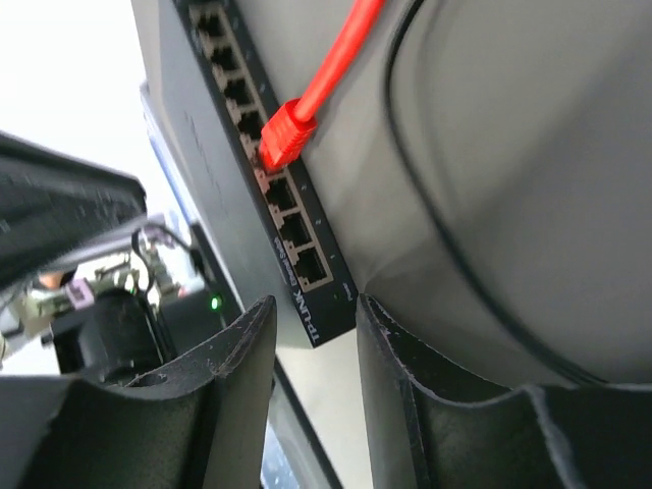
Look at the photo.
Which is closer to the camera if you compare the red plug at (284,134) and the surface at (108,195)?

That's the red plug at (284,134).

Guess how far the surface at (141,345) is from the lens.

The surface at (141,345) sits about 0.353 meters away.

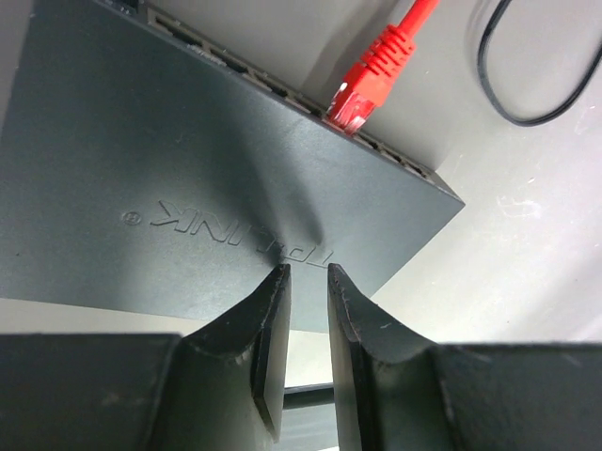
Which is closer to the camera if you compare the surface at (246,58) and the surface at (349,360)?

That's the surface at (349,360).

Guess how far the surface at (466,317) is from the lens.

The surface at (466,317) sits about 0.316 meters away.

